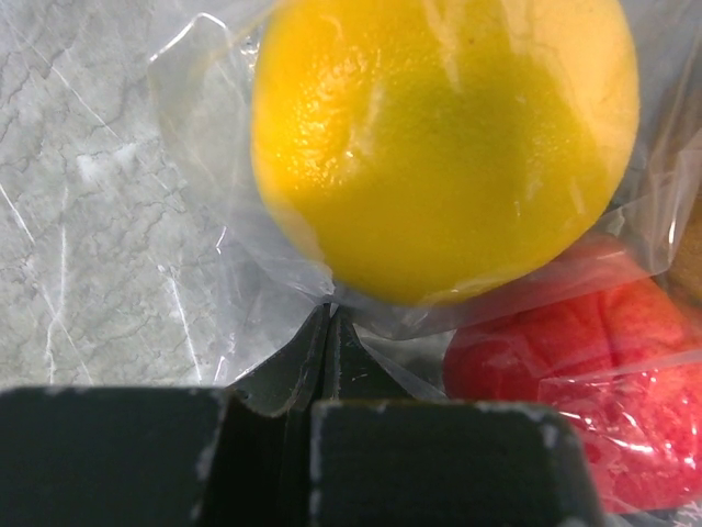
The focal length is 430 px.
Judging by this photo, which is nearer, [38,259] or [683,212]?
[683,212]

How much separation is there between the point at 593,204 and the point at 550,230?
13mm

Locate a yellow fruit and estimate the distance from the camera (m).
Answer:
(439, 143), 0.095 m

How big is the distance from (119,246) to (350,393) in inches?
4.42

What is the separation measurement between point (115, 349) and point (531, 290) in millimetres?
159

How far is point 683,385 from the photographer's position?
4.20 inches

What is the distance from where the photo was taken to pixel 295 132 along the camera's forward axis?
0.325ft

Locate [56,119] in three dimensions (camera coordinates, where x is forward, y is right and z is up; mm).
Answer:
(130, -90, 45)

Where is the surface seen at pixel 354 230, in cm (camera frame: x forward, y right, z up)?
(10.6, 0.1, 0.9)

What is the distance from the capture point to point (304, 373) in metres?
0.088

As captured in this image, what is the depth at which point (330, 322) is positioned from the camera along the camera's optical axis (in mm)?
130

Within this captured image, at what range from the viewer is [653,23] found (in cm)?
10.3

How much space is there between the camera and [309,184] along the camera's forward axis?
0.103m

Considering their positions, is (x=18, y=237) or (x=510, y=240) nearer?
(x=510, y=240)

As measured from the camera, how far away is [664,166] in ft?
0.409

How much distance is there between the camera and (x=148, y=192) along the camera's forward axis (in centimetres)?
13.9

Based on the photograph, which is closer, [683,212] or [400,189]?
[400,189]

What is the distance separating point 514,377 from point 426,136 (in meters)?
0.070
